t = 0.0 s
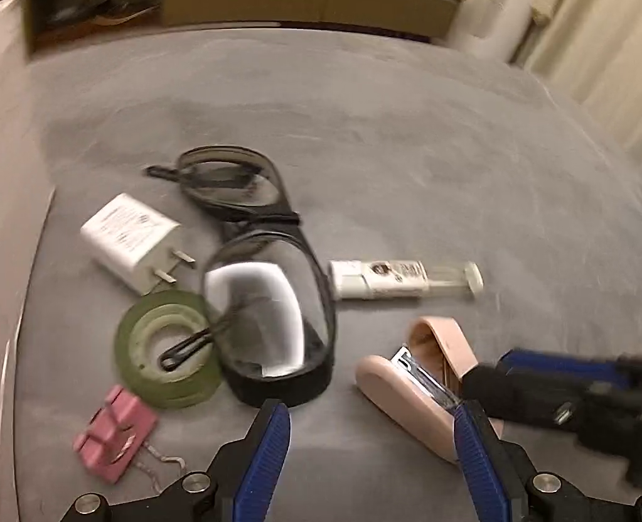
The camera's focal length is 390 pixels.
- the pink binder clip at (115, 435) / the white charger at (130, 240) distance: 8.0 cm
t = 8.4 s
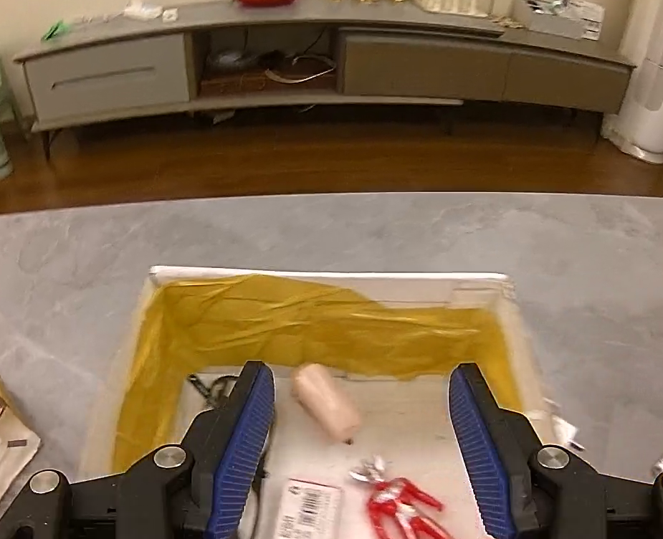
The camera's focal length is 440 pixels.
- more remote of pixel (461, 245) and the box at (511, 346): Pixel (461, 245)
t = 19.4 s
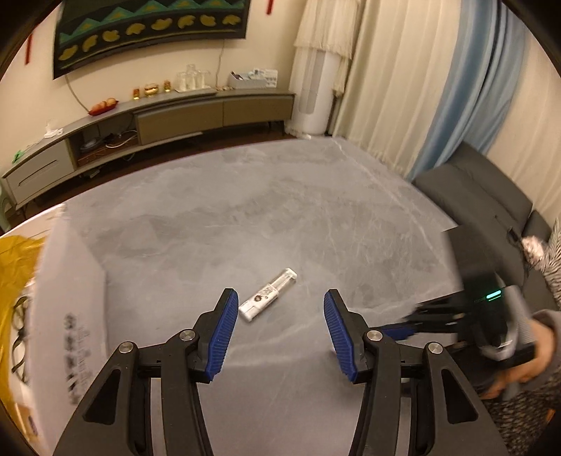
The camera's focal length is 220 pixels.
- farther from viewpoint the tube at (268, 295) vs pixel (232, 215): Pixel (232, 215)
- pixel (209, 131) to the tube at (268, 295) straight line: 138.1 cm
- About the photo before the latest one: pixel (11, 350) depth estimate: 33.9 cm
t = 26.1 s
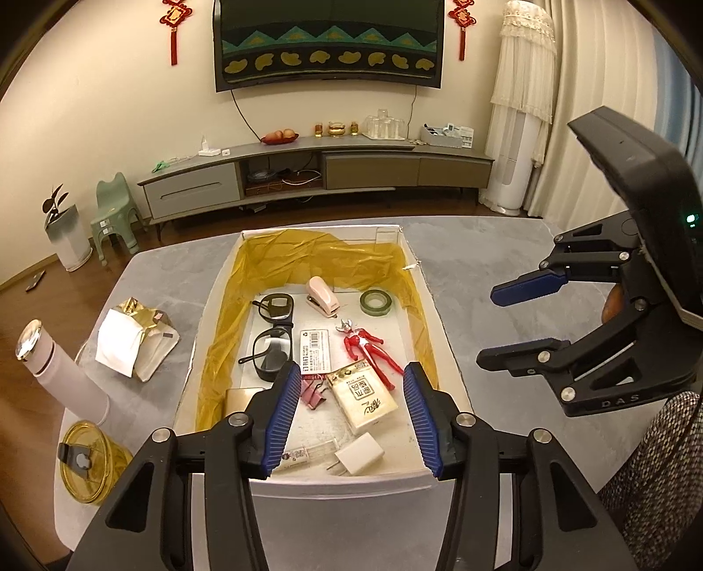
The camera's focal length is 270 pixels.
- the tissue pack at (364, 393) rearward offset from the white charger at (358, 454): 4.5 cm
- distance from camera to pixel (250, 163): 152.9 cm
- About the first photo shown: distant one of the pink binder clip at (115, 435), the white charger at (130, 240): The white charger
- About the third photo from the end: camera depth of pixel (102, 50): 113.4 cm
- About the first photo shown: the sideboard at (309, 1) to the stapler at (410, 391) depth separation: 102.9 cm
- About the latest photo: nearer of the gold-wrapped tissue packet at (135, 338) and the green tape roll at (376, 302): The gold-wrapped tissue packet
